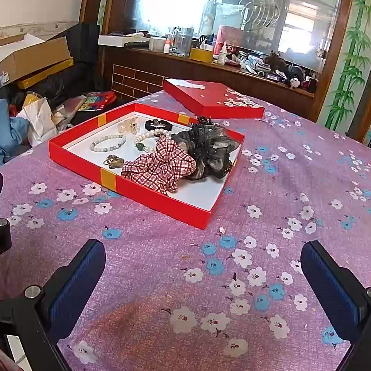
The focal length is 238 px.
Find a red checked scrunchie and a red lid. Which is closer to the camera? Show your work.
Red checked scrunchie: pixel (161, 169), depth: about 30.4 cm
Red lid: pixel (211, 99), depth: about 63.6 cm
Depths: 30.4 < 63.6
Closer: red checked scrunchie
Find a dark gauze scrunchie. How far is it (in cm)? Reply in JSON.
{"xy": [207, 150], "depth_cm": 34.7}
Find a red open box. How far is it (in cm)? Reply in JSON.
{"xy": [146, 192], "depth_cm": 27.8}
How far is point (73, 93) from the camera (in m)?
1.04
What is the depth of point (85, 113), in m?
1.05
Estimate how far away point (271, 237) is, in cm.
29.0
